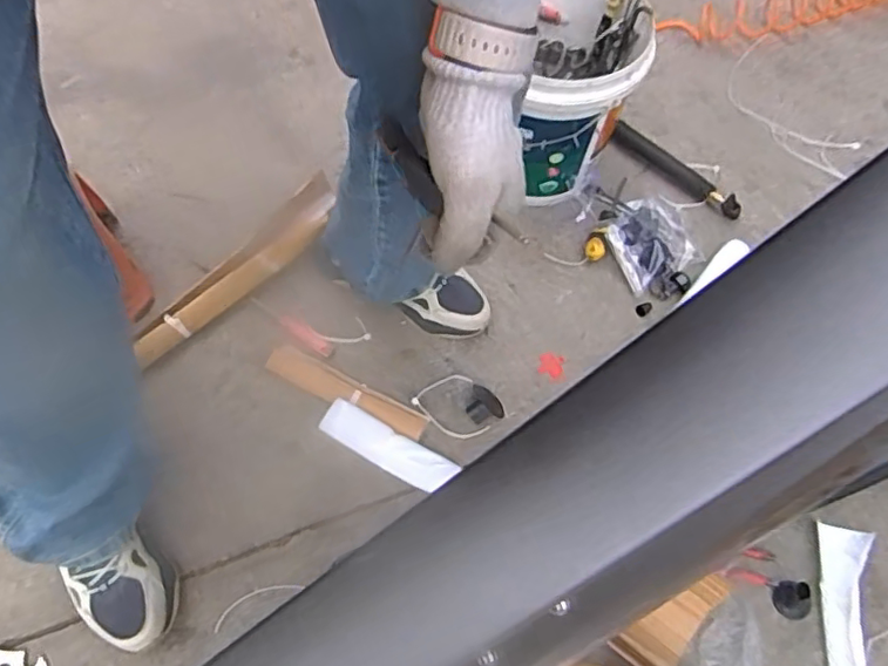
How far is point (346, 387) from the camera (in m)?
0.94
